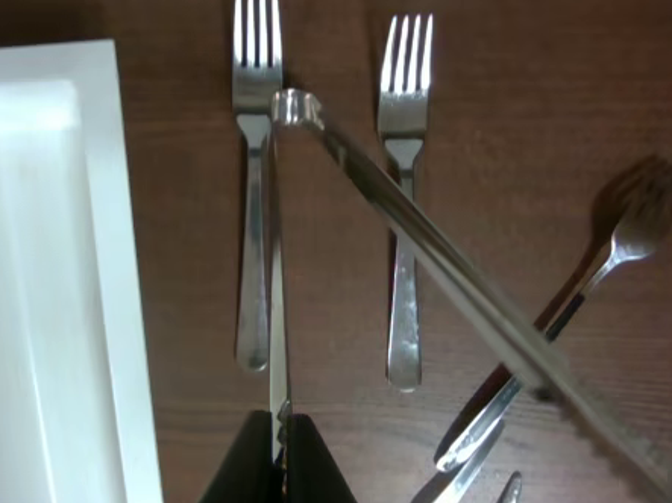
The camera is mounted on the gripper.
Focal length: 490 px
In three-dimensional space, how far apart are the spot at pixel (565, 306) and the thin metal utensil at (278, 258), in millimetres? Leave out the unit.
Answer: 158
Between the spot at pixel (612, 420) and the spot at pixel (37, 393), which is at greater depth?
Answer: spot at pixel (612, 420)
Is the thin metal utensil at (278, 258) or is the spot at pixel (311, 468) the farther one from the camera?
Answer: thin metal utensil at (278, 258)
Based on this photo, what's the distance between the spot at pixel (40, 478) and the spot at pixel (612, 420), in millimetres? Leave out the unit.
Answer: 325
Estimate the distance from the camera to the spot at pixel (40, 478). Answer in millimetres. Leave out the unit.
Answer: 257
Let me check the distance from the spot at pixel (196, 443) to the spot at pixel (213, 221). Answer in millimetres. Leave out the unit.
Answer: 127
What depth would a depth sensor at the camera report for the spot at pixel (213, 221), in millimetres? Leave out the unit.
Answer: 257
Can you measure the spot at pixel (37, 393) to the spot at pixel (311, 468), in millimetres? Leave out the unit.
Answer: 254
